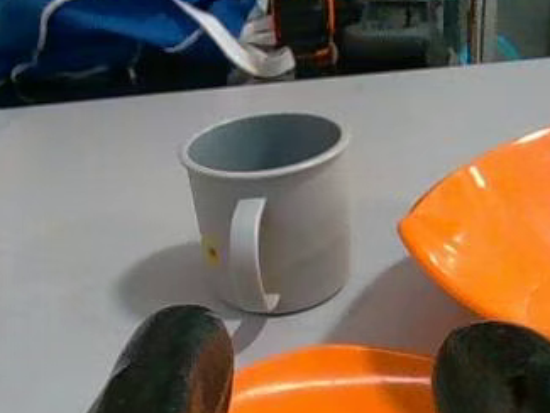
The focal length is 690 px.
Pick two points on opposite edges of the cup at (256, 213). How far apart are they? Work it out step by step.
Physical span ≈ 7.1 cm
Opposite edges: (196, 214), (346, 212)
Span in the image = √((346 − 196)² + (214 − 212)²) = 150 px
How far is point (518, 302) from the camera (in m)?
0.316
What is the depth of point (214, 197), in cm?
30.8
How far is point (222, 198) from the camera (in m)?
0.305
